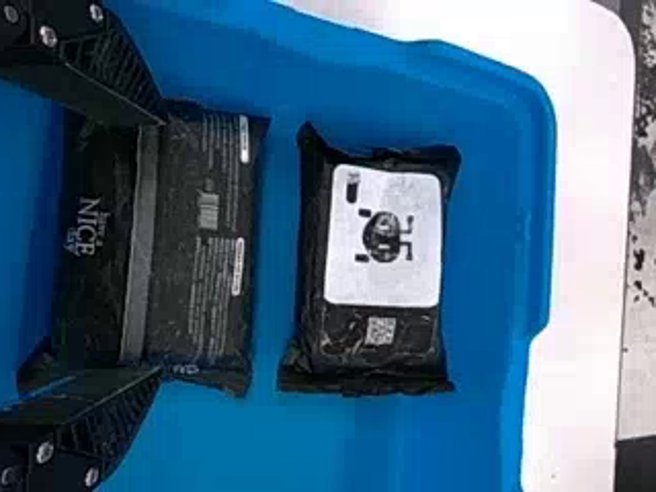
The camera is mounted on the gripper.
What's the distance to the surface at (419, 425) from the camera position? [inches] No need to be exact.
About 10 inches from the camera.
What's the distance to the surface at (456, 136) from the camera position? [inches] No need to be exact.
About 9 inches from the camera.
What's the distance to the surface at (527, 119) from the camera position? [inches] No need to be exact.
About 8 inches from the camera.
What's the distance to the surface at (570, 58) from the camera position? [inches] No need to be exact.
About 13 inches from the camera.
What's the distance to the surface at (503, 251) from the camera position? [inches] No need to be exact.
About 8 inches from the camera.
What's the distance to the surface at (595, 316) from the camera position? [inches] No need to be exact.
About 13 inches from the camera.
